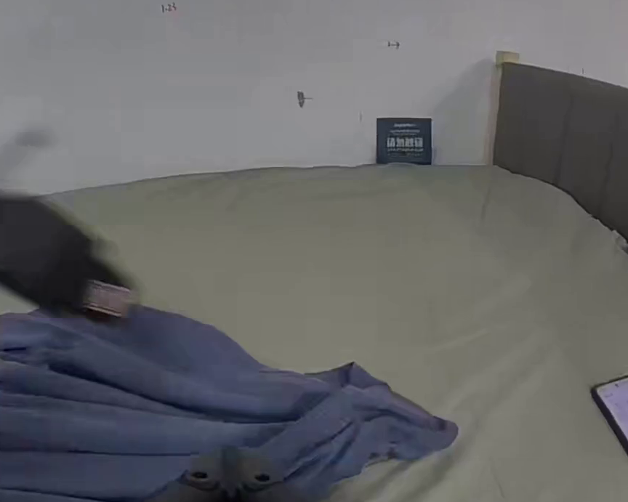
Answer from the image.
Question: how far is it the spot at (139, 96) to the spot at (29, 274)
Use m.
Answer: That's roughly 0.984m.

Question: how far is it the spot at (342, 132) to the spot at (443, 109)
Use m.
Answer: That's roughly 0.324m.

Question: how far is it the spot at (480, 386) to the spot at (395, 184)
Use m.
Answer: That's roughly 0.635m.

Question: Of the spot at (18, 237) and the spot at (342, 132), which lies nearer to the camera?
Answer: The spot at (18, 237) is nearer the lens.

